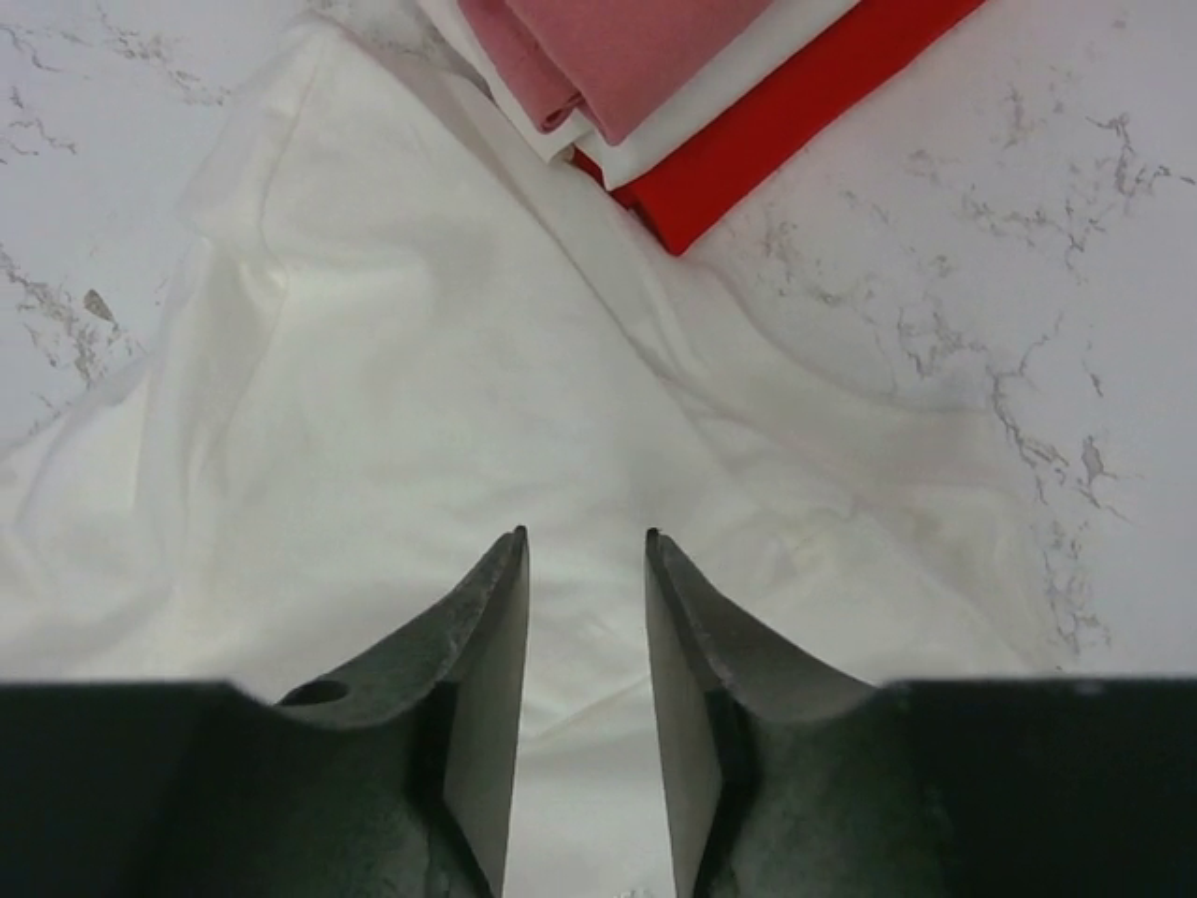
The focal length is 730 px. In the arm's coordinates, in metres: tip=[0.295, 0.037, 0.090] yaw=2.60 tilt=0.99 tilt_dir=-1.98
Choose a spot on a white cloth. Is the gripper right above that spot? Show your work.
White cloth: at (431, 350)
Spot straight below the gripper: (635, 545)
Error right in the picture: about -0.066 m
Error up in the picture: about 0.064 m
Picture right, in the arm's axes = (cos(yaw), sin(yaw)) = (cos(2.60), sin(2.60)) = (-0.857, 0.516)
Picture up, in the arm's axes = (-sin(yaw), cos(yaw)) = (-0.516, -0.857)
Move = error right * picture right + error up * picture up = -0.066 * (-0.857, 0.516) + 0.064 * (-0.516, -0.857) = (0.024, -0.089) m
New position = tip + move = (0.295, 0.037) + (0.024, -0.089) = (0.319, -0.052) m
Distance to move = sqrt(0.024^2 + (-0.089)^2) = 0.092 m
Lined up (within 0.02 m)? 0.092 >= 0.02, so no
